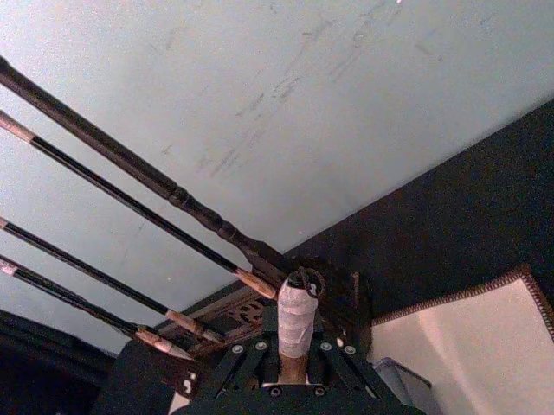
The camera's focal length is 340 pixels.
Query: Roughly how far is point (x=491, y=303) from point (x=328, y=366) in the actual scene? Round it.
Result: 0.16 meters
Query: Roughly how far is point (x=415, y=74) from point (x=470, y=236) in the actual scene? Round it.
Result: 0.15 meters
Query: Roughly how far is point (x=489, y=143) from point (x=512, y=258) in the actual scene? Round it.
Result: 0.13 meters
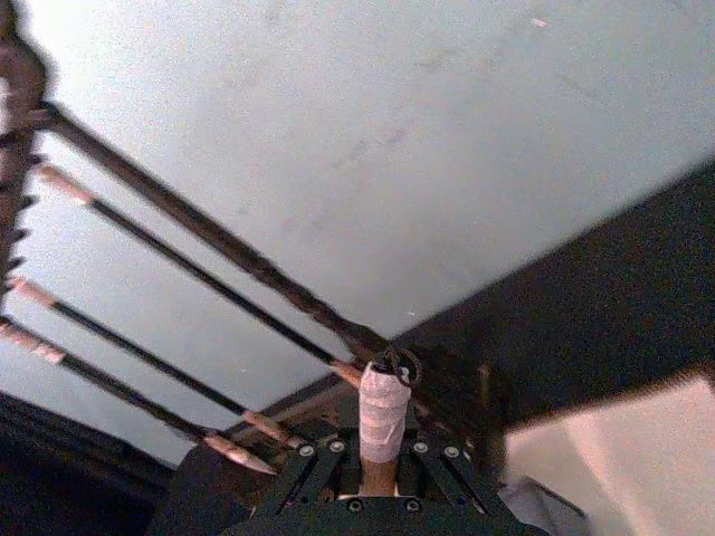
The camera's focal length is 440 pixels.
Query: Roughly how far is point (x=447, y=74) from point (x=152, y=292) in the actual scene? Round it.
Result: 0.44 meters
Query: Roughly how far is point (x=693, y=118) from point (x=385, y=185) in the actual scene? Round it.
Result: 0.22 meters
Query: Roughly how far is point (x=638, y=230) from point (x=608, y=419) in the actual scene? Round it.
Result: 0.14 meters
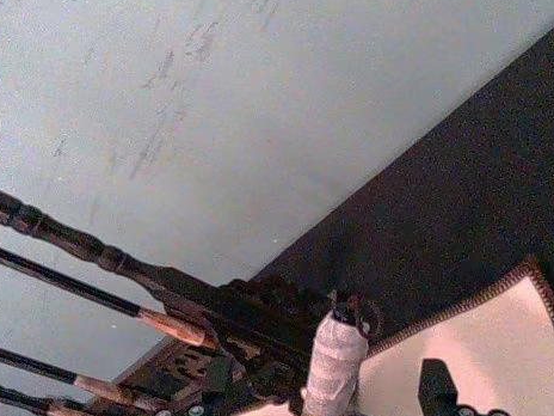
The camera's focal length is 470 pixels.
Query: Roughly how far is point (x=39, y=269) from point (x=180, y=378) in the actual scene? Round it.
Result: 0.14 meters
Query: Roughly how far is point (x=546, y=101) from point (x=140, y=240) in the actual scene? Round it.
Result: 0.38 meters
Query: Roughly how far is point (x=401, y=108) from point (x=469, y=379) in the actual scene? Round it.
Result: 0.20 meters
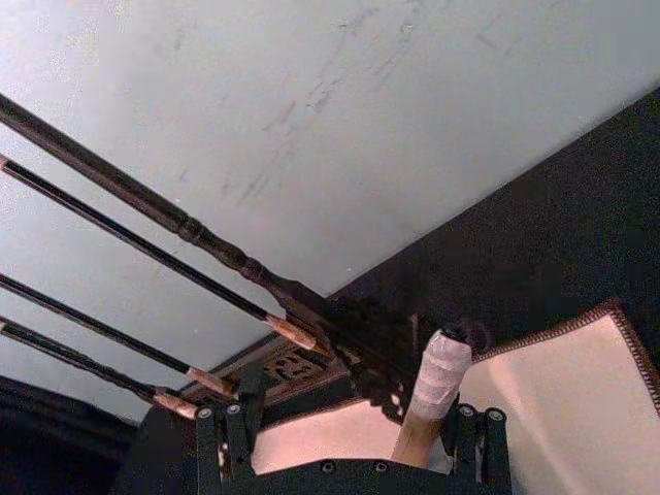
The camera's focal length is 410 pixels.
Query: Roughly how far is point (x=555, y=135) from point (x=525, y=160) in the actual scene? Round it.
Result: 0.03 meters
Query: Roughly how far is point (x=254, y=275) from point (x=421, y=125) in the actual scene? Round it.
Result: 0.19 meters
Query: Roughly how far is point (x=497, y=403) from point (x=102, y=149) in the actual scene? Round it.
Result: 0.40 meters
